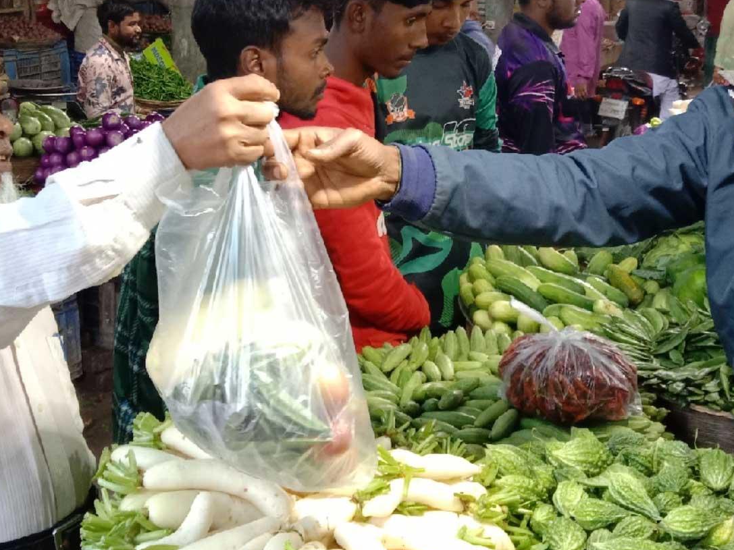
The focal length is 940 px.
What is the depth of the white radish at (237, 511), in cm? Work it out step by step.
Edges: (215, 515), (263, 515)
True size ≈ 9.1 cm
Size in pixels = 263 − 215 = 48 px
Distance from the camera = focal length × true size / size in pixels = 940 × 9.1 / 48 = 178.2 cm
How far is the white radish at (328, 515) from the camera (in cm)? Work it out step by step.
Edges: (291, 512), (356, 512)
True size ≈ 12.3 cm
Size in pixels = 356 − 291 = 65 px
Distance from the camera = focal length × true size / size in pixels = 940 × 12.3 / 65 = 177.9 cm
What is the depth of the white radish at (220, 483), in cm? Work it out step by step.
Edges: (147, 470), (291, 501)
True size ≈ 27.7 cm
Size in pixels = √((291 − 147)² + (501 − 470)²) = 147 px
Distance from the camera = focal length × true size / size in pixels = 940 × 27.7 / 147 = 177.1 cm
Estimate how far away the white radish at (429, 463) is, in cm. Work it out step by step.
Edges: (394, 460), (481, 469)
True size ≈ 18.7 cm
Size in pixels = √((481 − 394)² + (469 − 460)²) = 87 px
Distance from the camera = focal length × true size / size in pixels = 940 × 18.7 / 87 = 202.0 cm
